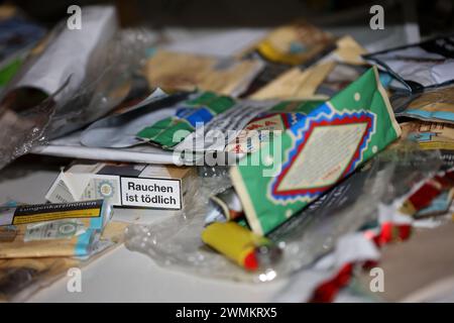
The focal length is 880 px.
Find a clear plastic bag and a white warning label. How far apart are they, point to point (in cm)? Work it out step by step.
Clear plastic bag: at (296, 231), depth ≈ 56.9 cm
White warning label: at (150, 193), depth ≈ 62.0 cm
Offset across the image ≈ 10.1 cm
Depth offset = 62.0 - 56.9 = 5.1 cm
Straight-line distance = √(offset across the image² + depth offset²) = √(10.1² + 5.1²) = 11.3 cm
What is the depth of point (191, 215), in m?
0.62
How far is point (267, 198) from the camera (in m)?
0.56
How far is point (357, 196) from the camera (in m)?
0.57
